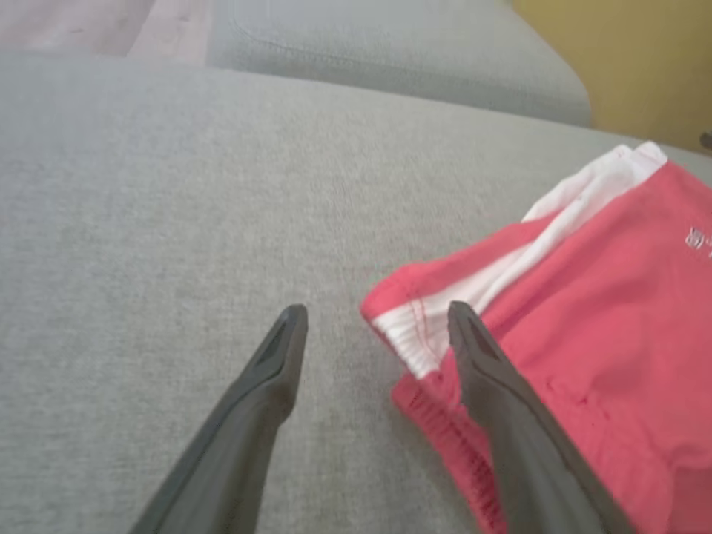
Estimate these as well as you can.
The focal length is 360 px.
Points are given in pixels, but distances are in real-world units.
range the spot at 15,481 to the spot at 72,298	2.4 in
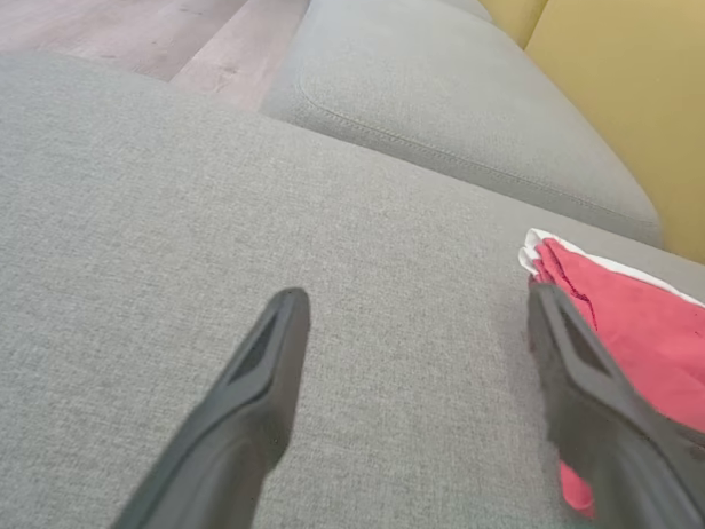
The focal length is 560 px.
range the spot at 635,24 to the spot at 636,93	7.1 in
